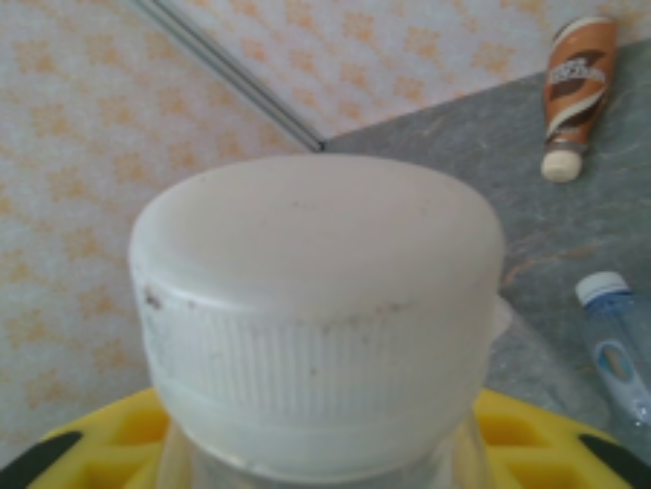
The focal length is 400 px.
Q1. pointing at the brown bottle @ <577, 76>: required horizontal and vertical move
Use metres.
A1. Right: 0.238 m / up: 0.049 m.

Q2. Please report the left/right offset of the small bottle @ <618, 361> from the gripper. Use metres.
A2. Right: 0.214 m.

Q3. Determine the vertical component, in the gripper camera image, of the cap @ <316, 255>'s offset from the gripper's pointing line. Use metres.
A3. Up: 0.048 m.

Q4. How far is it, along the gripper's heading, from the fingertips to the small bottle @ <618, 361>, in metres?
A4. About 0.155 m.

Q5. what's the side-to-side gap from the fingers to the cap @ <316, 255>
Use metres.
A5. Left: 0.002 m.

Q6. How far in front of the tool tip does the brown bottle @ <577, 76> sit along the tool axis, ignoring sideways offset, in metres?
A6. About 0.342 m.

